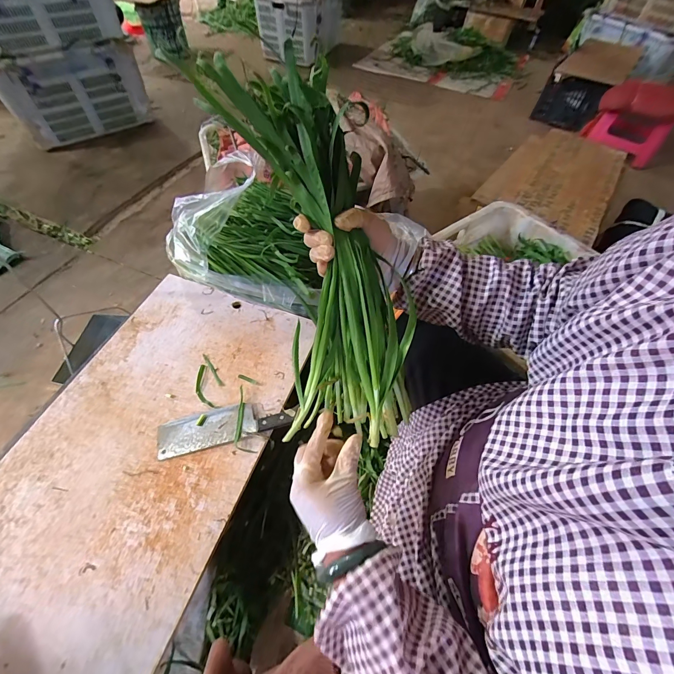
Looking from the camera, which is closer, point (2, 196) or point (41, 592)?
point (41, 592)

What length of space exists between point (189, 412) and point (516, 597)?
1.823ft

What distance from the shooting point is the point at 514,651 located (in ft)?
0.69

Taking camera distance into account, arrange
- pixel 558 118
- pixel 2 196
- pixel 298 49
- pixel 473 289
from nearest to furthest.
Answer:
pixel 473 289, pixel 2 196, pixel 558 118, pixel 298 49

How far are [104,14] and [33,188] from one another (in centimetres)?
76.5

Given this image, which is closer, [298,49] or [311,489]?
[311,489]

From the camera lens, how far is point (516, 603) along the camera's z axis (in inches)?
8.56

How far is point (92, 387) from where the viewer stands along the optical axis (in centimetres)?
62.6

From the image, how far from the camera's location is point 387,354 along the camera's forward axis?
1.243 feet

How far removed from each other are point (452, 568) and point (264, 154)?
1.567ft

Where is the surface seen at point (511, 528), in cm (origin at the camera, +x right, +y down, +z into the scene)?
(14.0, 15.3, 25.9)

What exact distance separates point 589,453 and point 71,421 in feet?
2.48

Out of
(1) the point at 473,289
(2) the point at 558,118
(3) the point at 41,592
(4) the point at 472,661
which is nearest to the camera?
(4) the point at 472,661

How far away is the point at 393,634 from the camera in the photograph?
0.24 meters

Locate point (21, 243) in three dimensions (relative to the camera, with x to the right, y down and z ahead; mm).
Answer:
(-1179, -349, 1208)

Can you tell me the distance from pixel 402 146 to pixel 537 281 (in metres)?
0.86

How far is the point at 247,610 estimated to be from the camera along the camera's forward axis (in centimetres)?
58.4

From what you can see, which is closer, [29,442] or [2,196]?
[29,442]

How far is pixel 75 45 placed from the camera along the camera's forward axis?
4.329 ft

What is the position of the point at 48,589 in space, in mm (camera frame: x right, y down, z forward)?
(-407, 356, 456)

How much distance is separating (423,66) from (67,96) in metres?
2.04

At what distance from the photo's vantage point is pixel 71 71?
1354 mm

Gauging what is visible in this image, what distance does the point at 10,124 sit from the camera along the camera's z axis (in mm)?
1711
